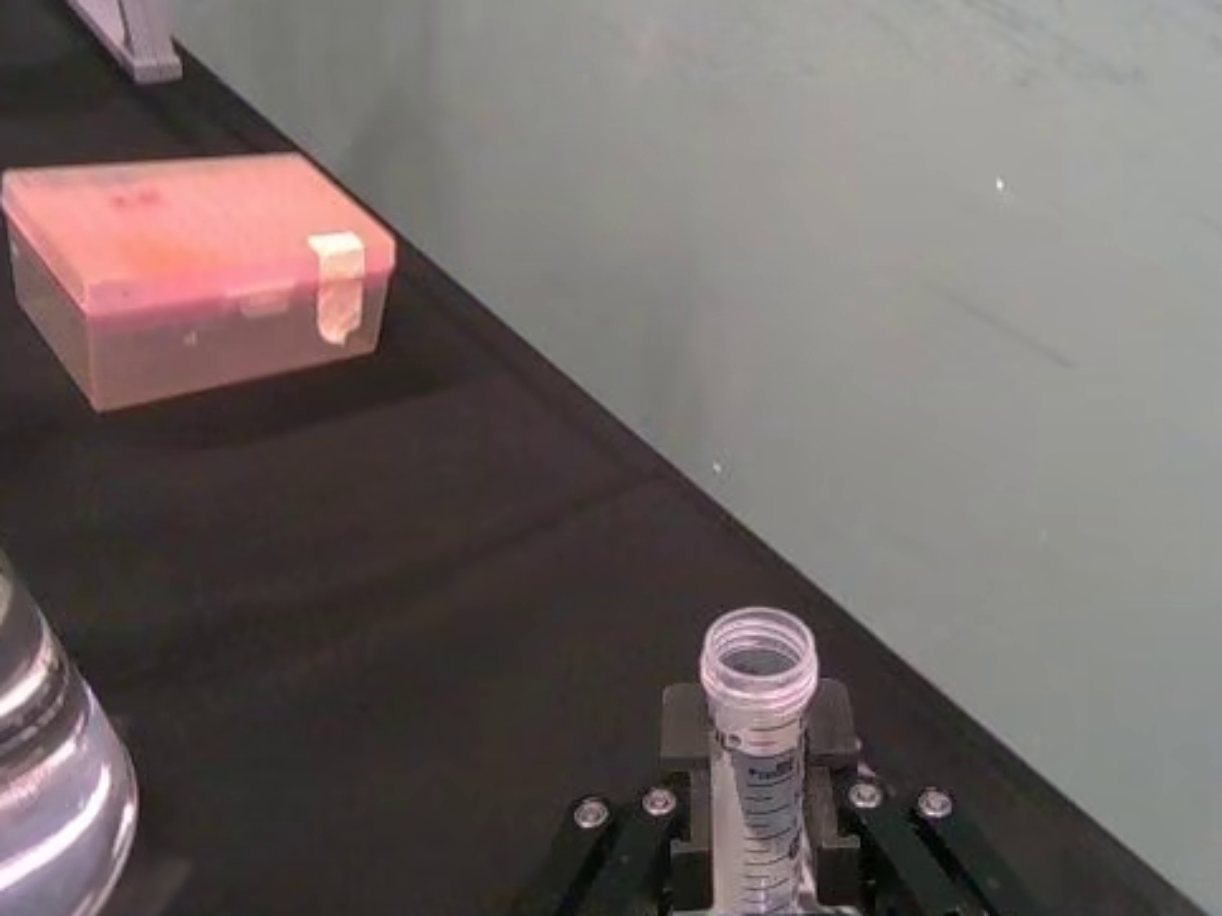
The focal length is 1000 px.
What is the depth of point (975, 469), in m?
0.72
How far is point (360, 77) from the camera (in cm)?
110.2
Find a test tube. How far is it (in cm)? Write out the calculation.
Location: (760, 671)
Opposite edges: (712, 761), (803, 761)
Span in pixels = 803 − 712 = 91 px
Actual span ≈ 1.4 cm
Depth = focal length × actual span ÷ span in pixels = 1000 × 1.4 ÷ 91 = 15.4 cm
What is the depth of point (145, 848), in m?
0.24
